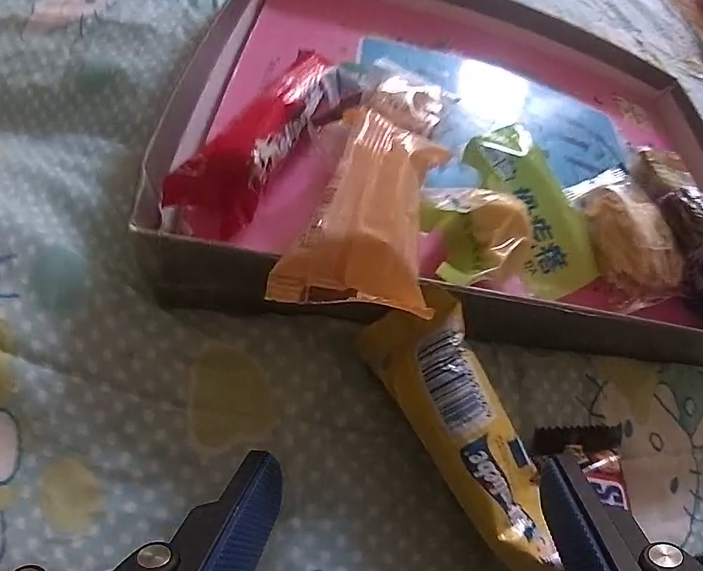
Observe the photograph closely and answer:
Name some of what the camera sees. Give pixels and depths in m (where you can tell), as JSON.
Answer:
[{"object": "orange packet", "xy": [363, 224], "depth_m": 0.114}, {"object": "red bar", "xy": [263, 154], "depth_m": 0.144}, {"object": "long yellow packet", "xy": [464, 433], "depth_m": 0.122}, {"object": "green packet", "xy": [534, 208]}, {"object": "bedspread", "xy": [61, 348], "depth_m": 0.121}, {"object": "shallow grey box", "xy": [208, 286], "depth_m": 0.139}]

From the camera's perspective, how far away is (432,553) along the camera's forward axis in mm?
125

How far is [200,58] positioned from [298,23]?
0.088 meters

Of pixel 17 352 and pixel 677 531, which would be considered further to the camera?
pixel 677 531

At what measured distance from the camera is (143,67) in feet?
0.635

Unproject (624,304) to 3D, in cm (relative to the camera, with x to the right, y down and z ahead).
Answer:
(11.2, 0.6, 17.4)

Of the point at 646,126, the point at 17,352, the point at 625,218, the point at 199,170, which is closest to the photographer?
the point at 17,352

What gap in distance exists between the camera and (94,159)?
0.171 metres

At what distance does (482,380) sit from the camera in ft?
0.427

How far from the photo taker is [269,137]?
0.147 metres

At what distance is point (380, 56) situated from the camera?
0.769 ft

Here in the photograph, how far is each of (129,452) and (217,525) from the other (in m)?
0.051

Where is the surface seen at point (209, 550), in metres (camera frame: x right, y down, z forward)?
(-0.027, 0.047, 0.075)

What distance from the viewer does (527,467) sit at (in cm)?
13.1

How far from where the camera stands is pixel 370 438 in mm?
139

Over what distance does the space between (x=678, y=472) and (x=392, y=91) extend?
195mm

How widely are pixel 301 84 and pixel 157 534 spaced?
0.511 ft

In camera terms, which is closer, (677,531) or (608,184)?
(677,531)
